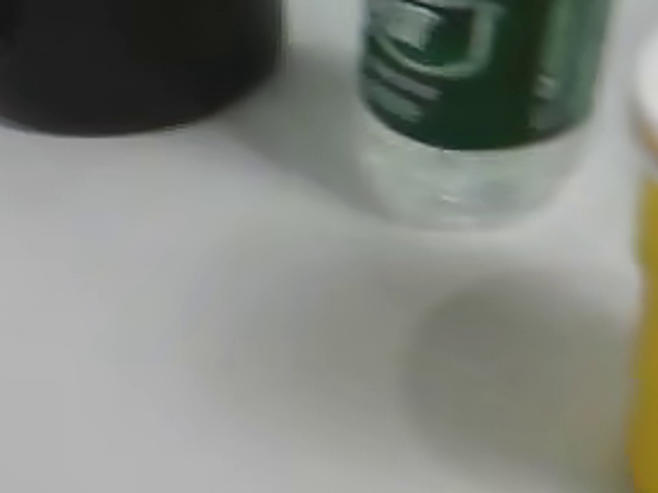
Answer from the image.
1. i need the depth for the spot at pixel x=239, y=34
12.7 in.
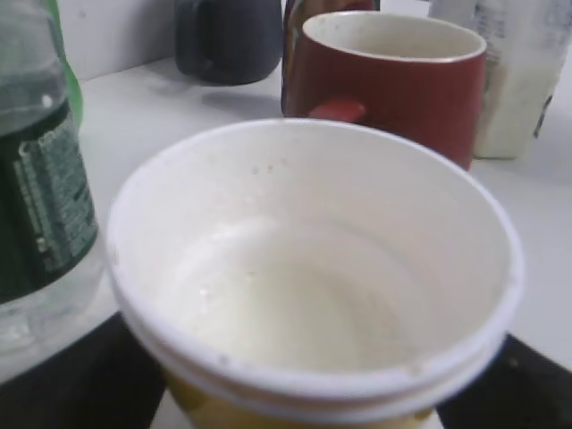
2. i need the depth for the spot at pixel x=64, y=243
5.4 in.
